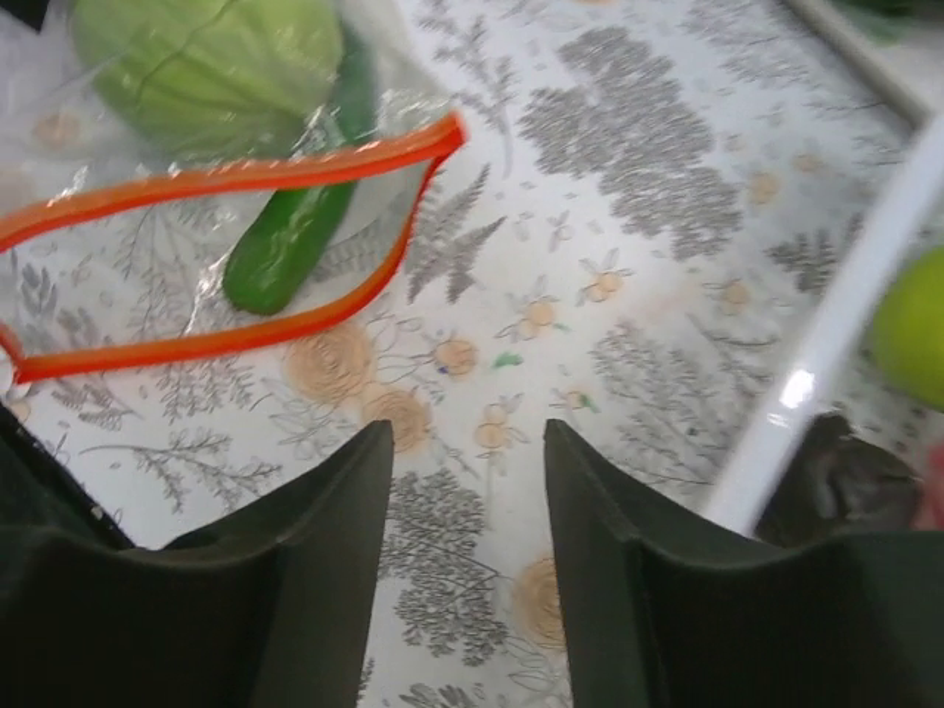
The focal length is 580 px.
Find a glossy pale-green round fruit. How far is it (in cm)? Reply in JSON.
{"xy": [217, 80], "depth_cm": 21.5}
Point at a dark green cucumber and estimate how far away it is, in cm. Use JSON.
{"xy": [276, 254], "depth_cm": 24.1}
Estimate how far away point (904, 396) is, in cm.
26.7
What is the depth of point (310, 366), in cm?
26.1
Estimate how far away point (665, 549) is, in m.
0.07
